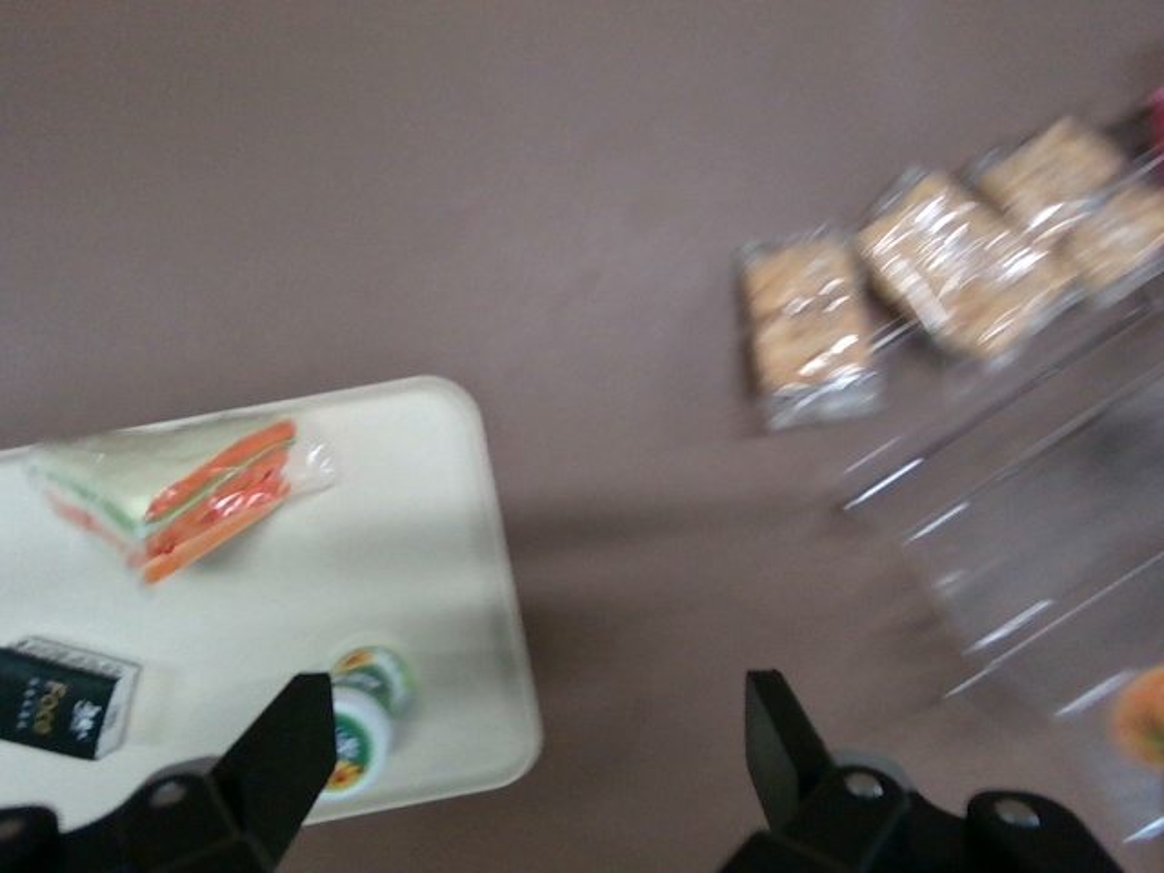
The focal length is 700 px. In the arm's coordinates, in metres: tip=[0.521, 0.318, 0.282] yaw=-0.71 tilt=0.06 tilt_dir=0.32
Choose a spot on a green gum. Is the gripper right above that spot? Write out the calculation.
Green gum: at (366, 719)
Going straight down, the gripper lands at: (562, 488)
Offset right in the picture ≈ -0.103 m
Offset up in the picture ≈ -0.104 m
Picture right, in the arm's axes = (cos(yaw), sin(yaw)) = (cos(-0.71), sin(-0.71)) = (0.758, -0.652)
Picture up, in the arm's axes = (-sin(yaw), cos(yaw)) = (0.652, 0.758)
Move = offset right × picture right + offset up × picture up = -0.103 × (0.758, -0.652) + (-0.104) × (0.652, 0.758) = (-0.146, -0.012) m
Target = tip + move = (0.521, 0.318) + (-0.146, -0.012) = (0.375, 0.306) m
Distance to move = √((-0.146)² + (-0.012)²) = 0.146 m
Lined up (within 0.02 m)? 0.146 ≥ 0.02, so no
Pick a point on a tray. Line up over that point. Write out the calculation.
Tray: at (421, 548)
Going straight down, the gripper lands at: (562, 488)
Offset right in the picture ≈ -0.090 m
Offset up in the picture ≈ -0.035 m
Picture right, in the arm's axes = (cos(yaw), sin(yaw)) = (cos(-0.71), sin(-0.71)) = (0.758, -0.652)
Picture up, in the arm's axes = (-sin(yaw), cos(yaw)) = (0.652, 0.758)
Move = offset right × picture right + offset up × picture up = -0.090 × (0.758, -0.652) + (-0.035) × (0.652, 0.758) = (-0.091, 0.032) m
Target = tip + move = (0.521, 0.318) + (-0.091, 0.032) = (0.430, 0.350) m
Distance to move = √((-0.091)² + 0.032²) = 0.096 m
Lined up to begin with (within 0.02 m)? 0.096 ≥ 0.02, so no
